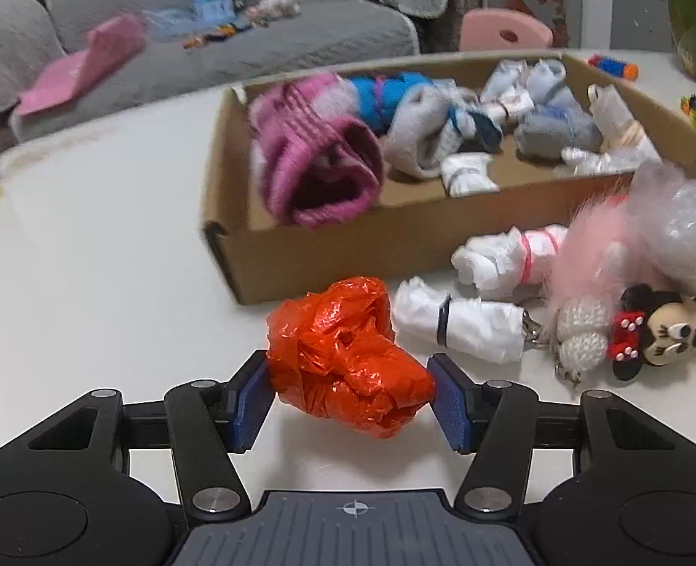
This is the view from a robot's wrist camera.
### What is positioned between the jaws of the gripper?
A crumpled red-orange plastic bundle

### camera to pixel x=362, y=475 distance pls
164 mm

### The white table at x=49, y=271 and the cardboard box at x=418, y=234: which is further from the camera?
the white table

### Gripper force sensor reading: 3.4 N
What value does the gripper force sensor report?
3.4 N

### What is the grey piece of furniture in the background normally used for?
It appears to be a sofa, which is normally used for sitting or reclining.

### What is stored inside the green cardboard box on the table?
The cardboard box is brown rather than green, and it contains bundled socks or similar fabric items along with some white wrapped bundles.

